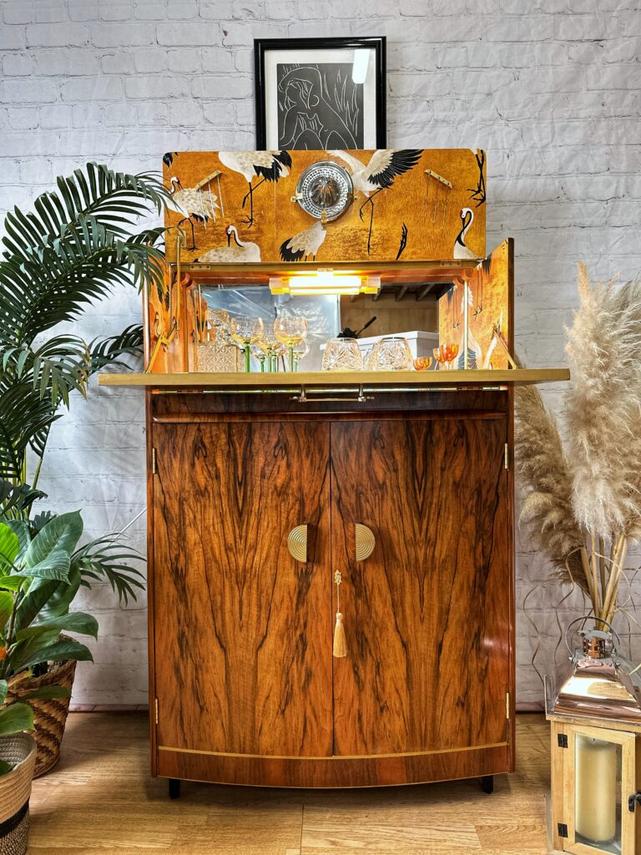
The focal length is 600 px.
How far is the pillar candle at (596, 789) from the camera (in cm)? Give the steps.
Edges: (596, 739), (596, 844)
Real span ≈ 24.4 cm
Span in the image = 844 − 739 = 105 px
Distance = focal length × real span / span in the image = 600 × 24.4 / 105 = 139.4 cm
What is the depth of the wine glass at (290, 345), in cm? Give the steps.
Edges: (290, 315), (290, 372)
Real span ≈ 17.6 cm
Span in the image = 372 − 315 = 57 px
Distance = focal length × real span / span in the image = 600 × 17.6 / 57 = 185.3 cm
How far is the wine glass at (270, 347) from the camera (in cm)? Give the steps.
Edges: (268, 323), (268, 372)
Real span ≈ 15.2 cm
Span in the image = 372 − 323 = 49 px
Distance = focal length × real span / span in the image = 600 × 15.2 / 49 = 186.1 cm
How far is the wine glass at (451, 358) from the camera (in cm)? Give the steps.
Edges: (451, 343), (450, 369)
Real span ≈ 7.9 cm
Span in the image = √((451 − 450)² + (369 − 343)²) = 26 px
Distance = focal length × real span / span in the image = 600 × 7.9 / 26 = 182.3 cm
